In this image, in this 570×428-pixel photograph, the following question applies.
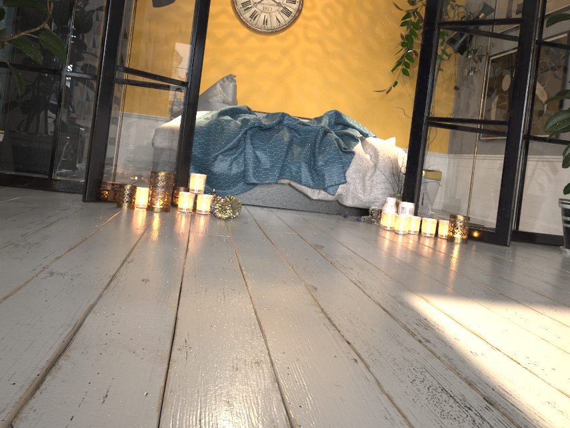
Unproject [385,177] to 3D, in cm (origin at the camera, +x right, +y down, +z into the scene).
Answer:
(65, -24, 381)

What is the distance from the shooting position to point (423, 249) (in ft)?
8.69

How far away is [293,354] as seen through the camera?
100cm

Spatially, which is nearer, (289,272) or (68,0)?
(289,272)

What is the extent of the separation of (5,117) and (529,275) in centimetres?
267

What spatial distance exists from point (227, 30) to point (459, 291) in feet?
15.3

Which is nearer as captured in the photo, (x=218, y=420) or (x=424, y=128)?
(x=218, y=420)

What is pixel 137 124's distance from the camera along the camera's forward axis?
2944 millimetres

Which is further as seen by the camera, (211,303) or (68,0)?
(68,0)

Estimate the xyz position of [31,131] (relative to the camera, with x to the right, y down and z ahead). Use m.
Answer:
(-1.35, -0.44, 3.14)

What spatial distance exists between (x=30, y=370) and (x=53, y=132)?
2602mm

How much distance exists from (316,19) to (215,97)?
5.55 ft

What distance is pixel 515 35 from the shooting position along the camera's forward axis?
3.08 meters

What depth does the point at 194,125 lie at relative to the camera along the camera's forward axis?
324 cm

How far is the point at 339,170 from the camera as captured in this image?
3.73m

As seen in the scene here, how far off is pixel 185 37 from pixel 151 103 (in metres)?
0.42

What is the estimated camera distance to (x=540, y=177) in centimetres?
358

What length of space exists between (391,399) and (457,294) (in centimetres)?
90

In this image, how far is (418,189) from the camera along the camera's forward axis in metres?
3.43

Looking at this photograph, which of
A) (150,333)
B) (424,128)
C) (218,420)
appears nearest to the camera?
(218,420)

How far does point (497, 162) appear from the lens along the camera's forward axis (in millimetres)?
3148

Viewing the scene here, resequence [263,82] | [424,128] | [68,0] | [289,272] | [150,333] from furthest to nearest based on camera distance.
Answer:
1. [263,82]
2. [424,128]
3. [68,0]
4. [289,272]
5. [150,333]

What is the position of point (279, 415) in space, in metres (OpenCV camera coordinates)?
(-0.01, 0.25, 0.77)
